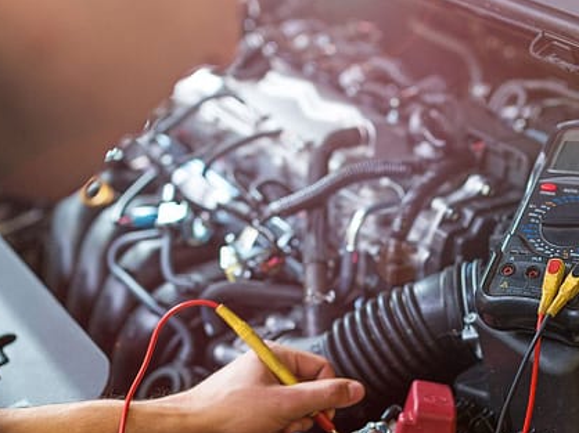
What depth does the camera see point (219, 168) at in feet?
=> 5.0
What is the distance between the digital multimeter at (574, 226) and the rubber hose at (320, 230), measured point to point in feet?
=> 1.1
How far from the camera would you say the digital multimeter is in feet?
=> 3.6
Estimate, in the real 3D scene, the distance from point (219, 168) to point (211, 183). (in feet)
=> 0.2
Let me know the depth of the rubber hose at (320, 230). (in feet)
=> 4.5
Can you tell if point (331, 264) is closer to the camera than point (384, 24)? Return a boolean.
=> true
Please report the distance between the lens and point (211, 183). (in feet)
=> 4.8
Quick check: how far is point (384, 24) from point (331, 264) in feet?
=> 1.5
